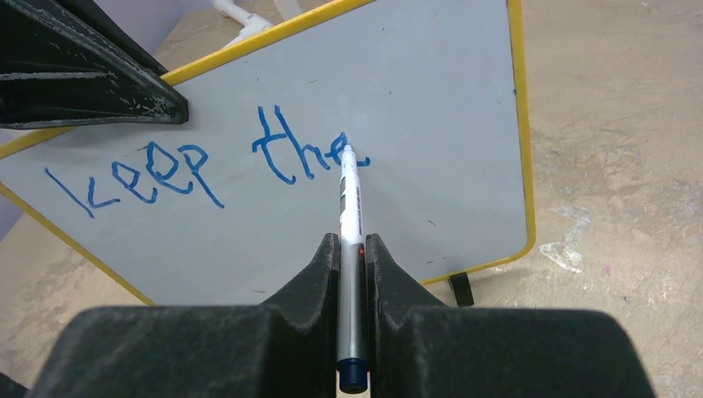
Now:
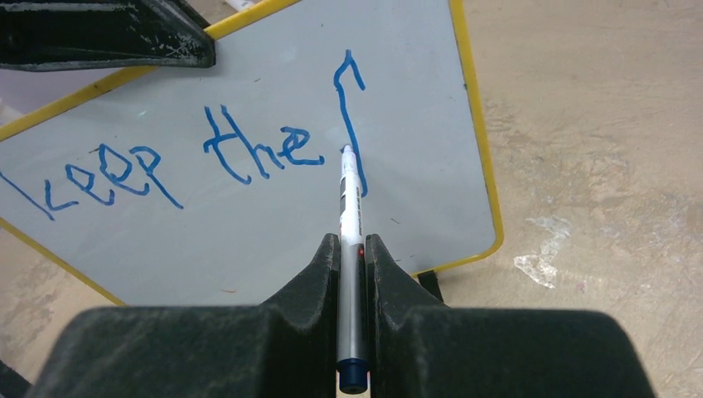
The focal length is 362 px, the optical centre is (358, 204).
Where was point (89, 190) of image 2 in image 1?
[132, 188]
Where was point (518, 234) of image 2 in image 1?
[541, 223]
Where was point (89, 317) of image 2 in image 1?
on the gripper
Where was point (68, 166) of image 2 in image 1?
[115, 163]
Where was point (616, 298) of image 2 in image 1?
[642, 278]
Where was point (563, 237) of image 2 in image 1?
[584, 224]
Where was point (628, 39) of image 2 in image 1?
[627, 42]
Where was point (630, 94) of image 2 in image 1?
[634, 91]
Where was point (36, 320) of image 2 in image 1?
[45, 333]
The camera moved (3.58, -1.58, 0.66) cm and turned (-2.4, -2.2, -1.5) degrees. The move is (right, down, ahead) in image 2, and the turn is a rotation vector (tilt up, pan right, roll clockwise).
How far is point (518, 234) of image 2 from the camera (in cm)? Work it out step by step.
In image 1: (541, 223)
Lens distortion: small
With the camera's turn undone = (541, 223) rotated by (2.4, 2.2, 1.5) degrees = (558, 213)
Disparity in x = 558 - 518 = 40 px
Pixels from centre = 558 - 358 = 200 px
Depth = (focal length * move right - pixels from centre * move ahead) / disparity = (362 * 3.58 - 200 * 0.66) / 40 = (1295.96 - 132) / 40 = 1163.96 / 40 = 29.1 cm
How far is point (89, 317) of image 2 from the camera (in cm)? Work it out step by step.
In image 1: it moves with the camera, so can't triangulate
Depth by eye ≈ 3.3 cm
